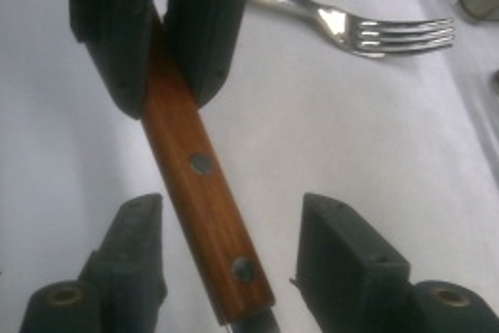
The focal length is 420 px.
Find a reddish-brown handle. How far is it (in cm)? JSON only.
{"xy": [240, 293], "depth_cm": 8.9}
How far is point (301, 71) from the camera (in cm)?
19.1
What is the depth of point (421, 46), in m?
0.203
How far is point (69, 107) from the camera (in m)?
0.161
